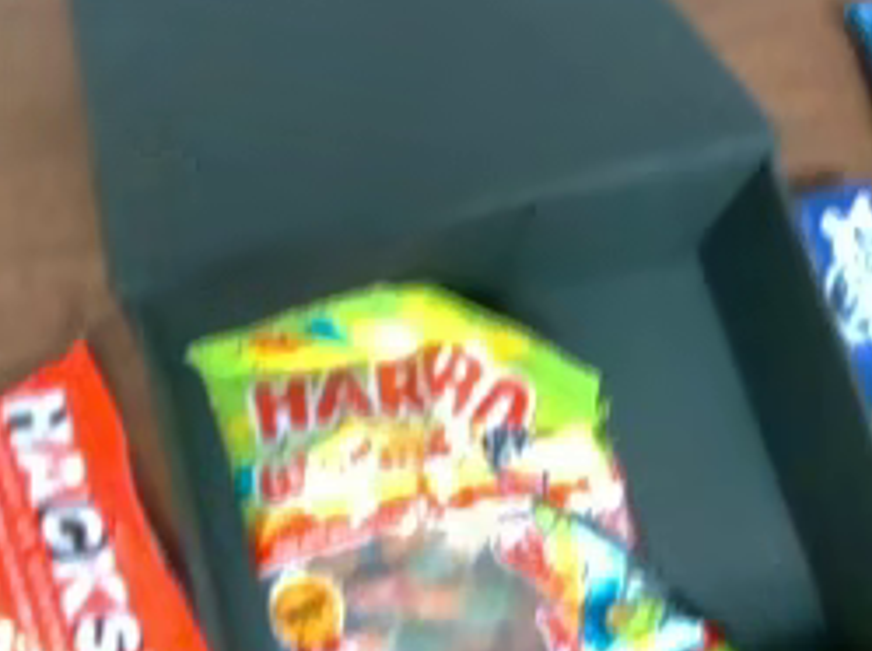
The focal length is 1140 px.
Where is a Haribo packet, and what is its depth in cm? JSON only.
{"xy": [460, 586], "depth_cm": 34.7}
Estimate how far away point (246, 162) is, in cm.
34.2
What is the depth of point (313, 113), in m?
0.356
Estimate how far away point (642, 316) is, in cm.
40.5
